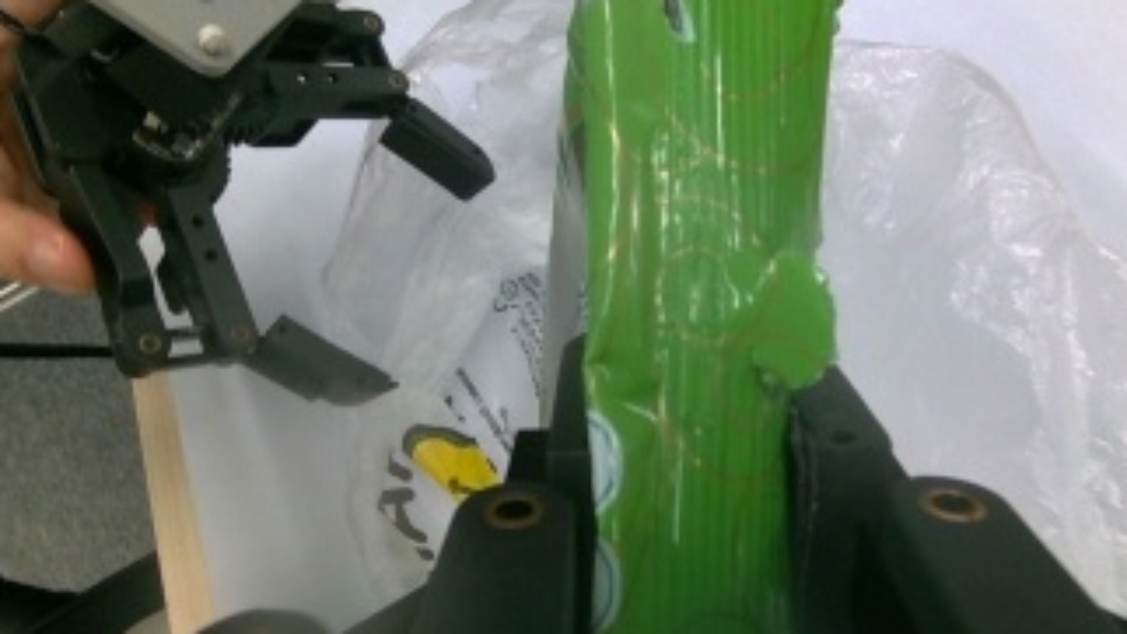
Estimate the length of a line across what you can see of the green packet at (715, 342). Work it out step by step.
Actual size ≈ 2.7 cm
Opposite edges: (587, 338), (835, 347)
Apparent size = √((835 - 587)² + (347 - 338)²) = 248 px
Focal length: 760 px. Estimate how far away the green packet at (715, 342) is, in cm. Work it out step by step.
Distance = focal length · actual size / apparent size = 760 · 2.7 / 248 = 8.3 cm
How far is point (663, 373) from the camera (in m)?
0.079
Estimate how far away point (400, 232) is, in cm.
29.1
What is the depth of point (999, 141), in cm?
20.2
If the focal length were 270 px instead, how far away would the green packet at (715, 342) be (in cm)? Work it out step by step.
Distance = focal length · actual size / apparent size = 270 · 2.7 / 248 = 2.9 cm
